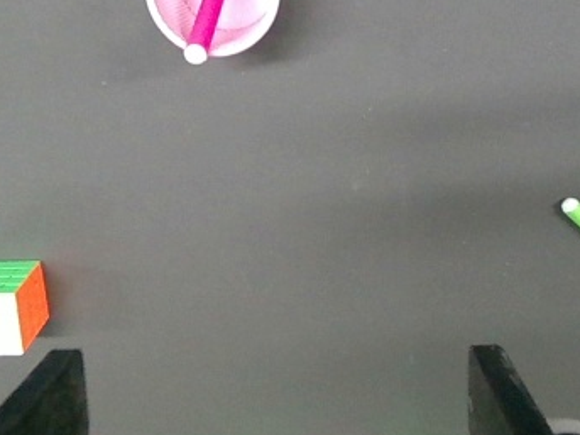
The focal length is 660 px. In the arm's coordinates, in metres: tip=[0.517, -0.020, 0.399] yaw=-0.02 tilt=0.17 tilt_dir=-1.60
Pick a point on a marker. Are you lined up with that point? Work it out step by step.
Marker: at (210, 9)
Going straight down, the gripper lands at: (309, 96)
Offset right in the picture ≈ -0.065 m
Offset up in the picture ≈ 0.079 m
Picture right, in the arm's axes = (cos(yaw), sin(yaw)) = (cos(-0.02), sin(-0.02)) = (1.000, -0.020)
Picture up, in the arm's axes = (-sin(yaw), cos(yaw)) = (0.020, 1.000)
Move = offset right * picture right + offset up * picture up = -0.065 * (1.000, -0.020) + 0.079 * (0.020, 1.000) = (-0.063, 0.080) m
New position = tip + move = (0.517, -0.020) + (-0.063, 0.080) = (0.454, 0.060) m
Length of the move = sqrt((-0.063)^2 + 0.080^2) = 0.102 m
Lined up (within 0.02 m)? 0.102 >= 0.02, so no
